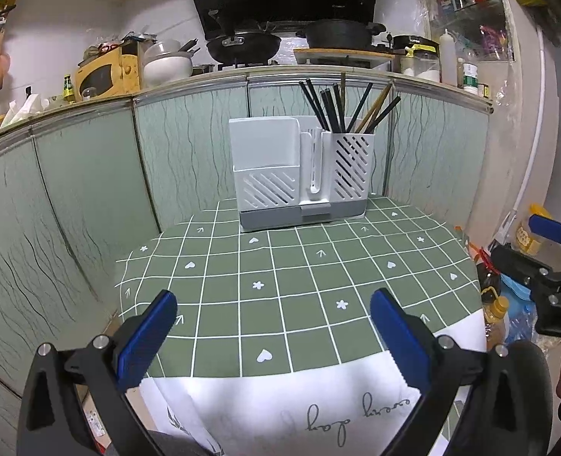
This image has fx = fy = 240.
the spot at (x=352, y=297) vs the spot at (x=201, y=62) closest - The spot at (x=352, y=297).
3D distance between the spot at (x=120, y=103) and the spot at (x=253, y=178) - 26.9 inches.
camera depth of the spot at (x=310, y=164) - 14.5 inches.
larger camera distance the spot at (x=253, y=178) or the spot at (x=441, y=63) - The spot at (x=441, y=63).
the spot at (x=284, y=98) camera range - 25.1 inches.
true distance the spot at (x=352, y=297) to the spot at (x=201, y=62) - 54.2 inches.
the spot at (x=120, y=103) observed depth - 23.6 inches.
